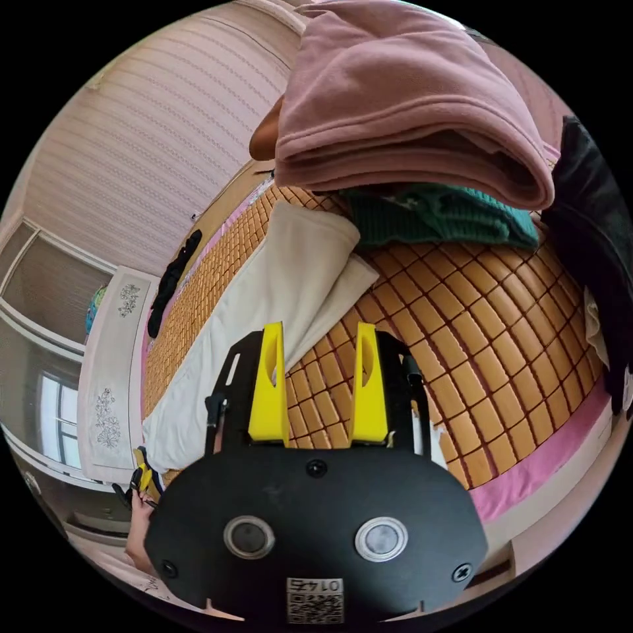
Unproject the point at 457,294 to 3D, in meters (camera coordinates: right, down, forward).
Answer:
(0.161, -0.035, 0.178)

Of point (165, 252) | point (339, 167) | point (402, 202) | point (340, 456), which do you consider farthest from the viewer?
point (165, 252)

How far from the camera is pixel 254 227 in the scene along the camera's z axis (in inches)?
20.56

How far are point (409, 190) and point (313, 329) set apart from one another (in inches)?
8.92

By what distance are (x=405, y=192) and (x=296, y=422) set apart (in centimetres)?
34.2

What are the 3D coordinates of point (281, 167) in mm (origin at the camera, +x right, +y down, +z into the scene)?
(-40, -168, 155)

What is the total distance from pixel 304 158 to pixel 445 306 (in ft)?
0.724

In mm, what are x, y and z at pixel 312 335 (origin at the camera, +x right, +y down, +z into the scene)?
(-9, 15, 267)

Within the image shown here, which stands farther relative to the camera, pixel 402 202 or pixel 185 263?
pixel 185 263

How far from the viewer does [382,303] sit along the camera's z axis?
229 millimetres

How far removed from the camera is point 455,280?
18.3 cm

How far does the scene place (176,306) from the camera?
82.6cm

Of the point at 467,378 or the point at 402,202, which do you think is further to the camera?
the point at 402,202

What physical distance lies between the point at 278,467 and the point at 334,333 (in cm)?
21.5

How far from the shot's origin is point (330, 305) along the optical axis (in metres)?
0.263

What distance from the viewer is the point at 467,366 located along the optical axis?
152mm

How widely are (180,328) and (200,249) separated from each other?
499mm

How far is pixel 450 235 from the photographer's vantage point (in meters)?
0.176

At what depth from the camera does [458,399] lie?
0.147m

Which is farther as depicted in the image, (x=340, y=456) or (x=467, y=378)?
(x=467, y=378)

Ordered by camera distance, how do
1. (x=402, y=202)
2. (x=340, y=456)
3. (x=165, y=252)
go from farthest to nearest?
1. (x=165, y=252)
2. (x=402, y=202)
3. (x=340, y=456)

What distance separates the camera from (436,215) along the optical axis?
0.170 metres

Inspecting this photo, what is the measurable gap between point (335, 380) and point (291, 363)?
7.3 centimetres
